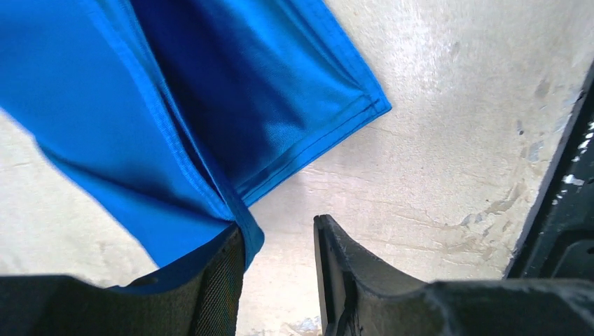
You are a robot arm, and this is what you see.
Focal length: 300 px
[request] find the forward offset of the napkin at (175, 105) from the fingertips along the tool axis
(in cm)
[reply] around 3.9 cm
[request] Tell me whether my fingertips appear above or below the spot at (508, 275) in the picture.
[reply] above
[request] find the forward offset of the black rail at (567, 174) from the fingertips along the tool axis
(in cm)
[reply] around 3.1 cm
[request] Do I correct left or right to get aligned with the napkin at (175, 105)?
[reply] left
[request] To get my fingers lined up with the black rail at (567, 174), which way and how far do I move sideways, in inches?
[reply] right by 6.2 in
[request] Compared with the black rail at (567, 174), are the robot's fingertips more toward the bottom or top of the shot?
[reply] bottom
